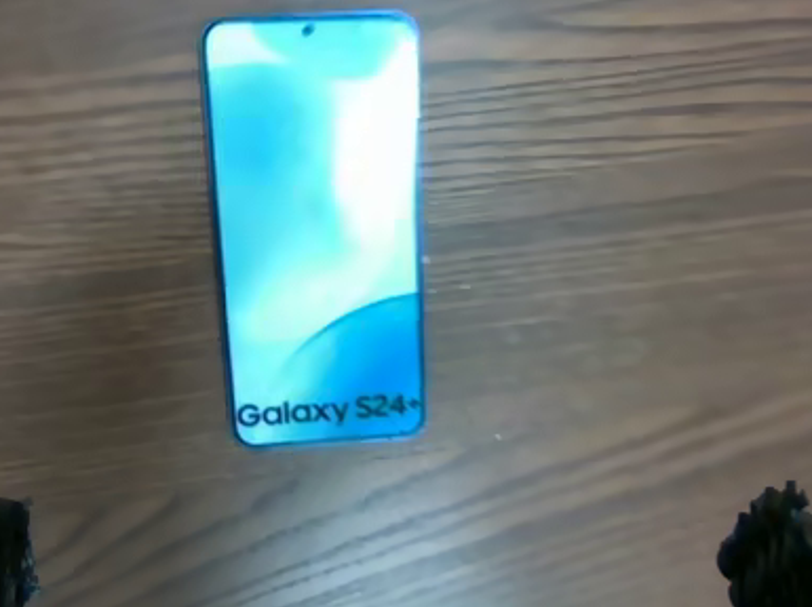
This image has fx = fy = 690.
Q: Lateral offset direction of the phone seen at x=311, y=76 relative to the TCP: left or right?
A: Left, that's it.
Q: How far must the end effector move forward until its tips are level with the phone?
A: About 7.1 inches, forward only.
